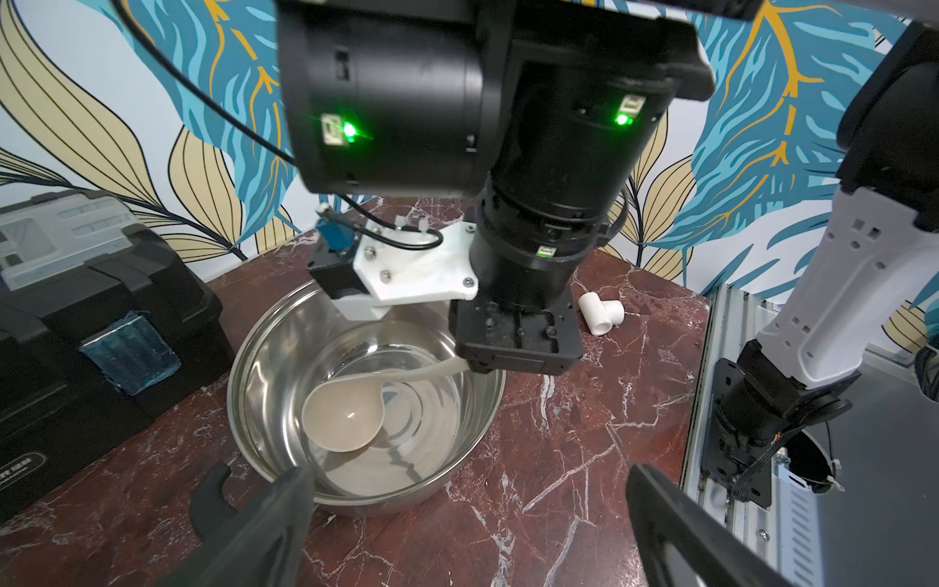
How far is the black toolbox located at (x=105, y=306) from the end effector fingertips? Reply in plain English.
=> The black toolbox is located 37.6 centimetres from the end effector's fingertips.
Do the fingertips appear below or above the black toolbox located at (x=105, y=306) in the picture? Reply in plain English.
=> In the picture, the fingertips are below the black toolbox located at (x=105, y=306).
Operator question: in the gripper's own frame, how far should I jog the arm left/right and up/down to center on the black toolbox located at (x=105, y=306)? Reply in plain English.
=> Aligning the claw with the black toolbox located at (x=105, y=306) in the gripper frame takes 32.0 centimetres left and 5.3 centimetres down.
